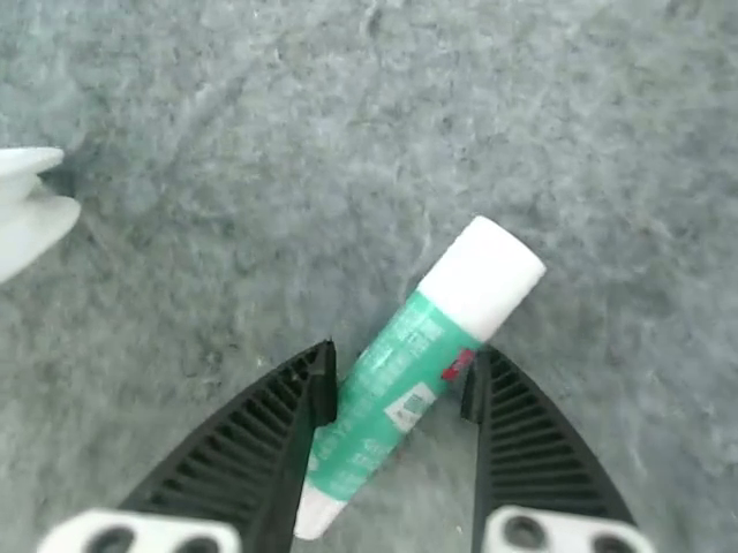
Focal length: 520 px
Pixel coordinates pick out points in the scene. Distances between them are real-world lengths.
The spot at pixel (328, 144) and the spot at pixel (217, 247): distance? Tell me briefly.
Close to 41 millimetres.
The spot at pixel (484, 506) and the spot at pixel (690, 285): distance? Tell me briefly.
Close to 78 millimetres.
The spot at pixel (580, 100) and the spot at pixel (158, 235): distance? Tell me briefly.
Close to 117 millimetres.
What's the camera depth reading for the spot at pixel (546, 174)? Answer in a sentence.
It's about 128 millimetres away.
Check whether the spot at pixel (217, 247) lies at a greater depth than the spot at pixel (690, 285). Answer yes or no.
Yes
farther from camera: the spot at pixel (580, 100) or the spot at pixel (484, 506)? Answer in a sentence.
The spot at pixel (580, 100) is the farther one.
